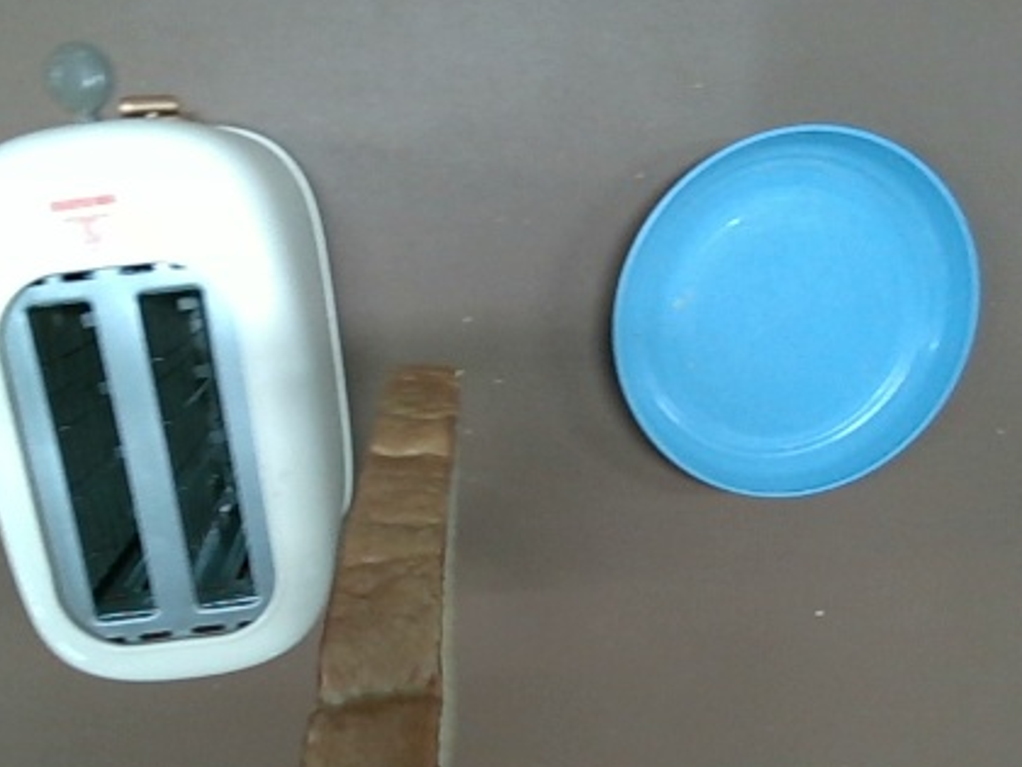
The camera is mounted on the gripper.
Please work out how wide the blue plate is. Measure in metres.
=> Looks like 0.197 m.
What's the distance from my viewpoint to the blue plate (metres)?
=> Its depth is about 0.512 m.
